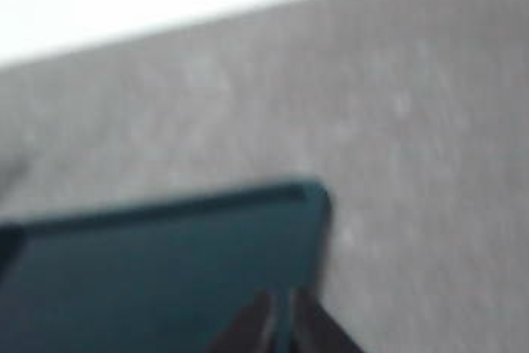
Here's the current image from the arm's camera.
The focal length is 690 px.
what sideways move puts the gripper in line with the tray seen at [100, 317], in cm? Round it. 10 cm to the left
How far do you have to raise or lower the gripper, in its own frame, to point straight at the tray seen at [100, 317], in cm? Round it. 15 cm down
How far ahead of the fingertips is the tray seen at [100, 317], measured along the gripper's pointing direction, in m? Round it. approx. 0.21 m
